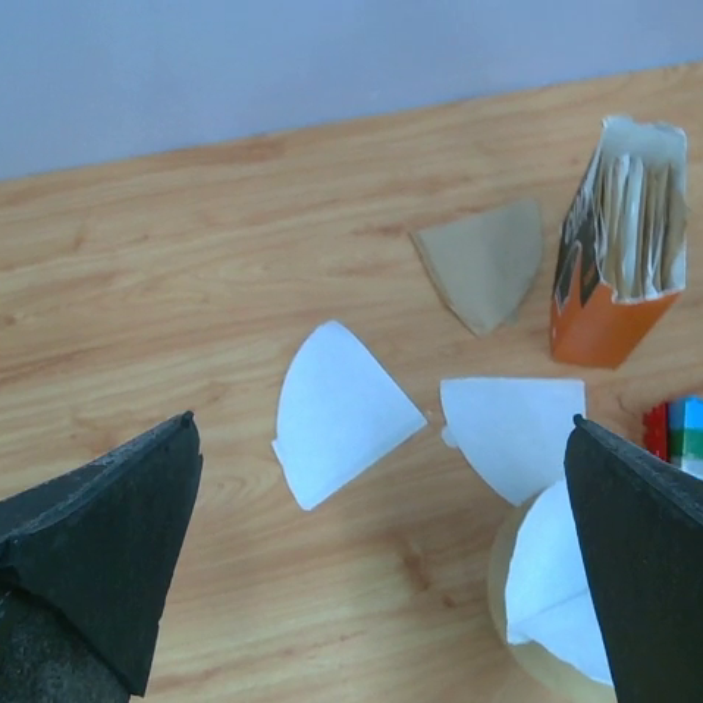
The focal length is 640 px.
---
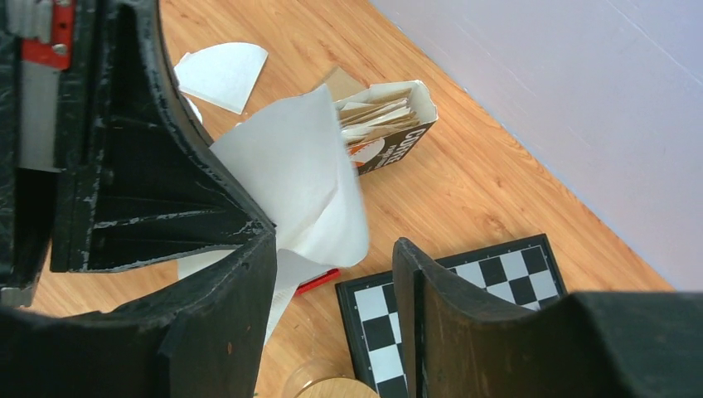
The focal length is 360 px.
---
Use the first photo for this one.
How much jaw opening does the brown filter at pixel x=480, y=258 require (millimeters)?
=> 98mm
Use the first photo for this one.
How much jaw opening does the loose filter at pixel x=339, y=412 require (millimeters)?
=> 106mm
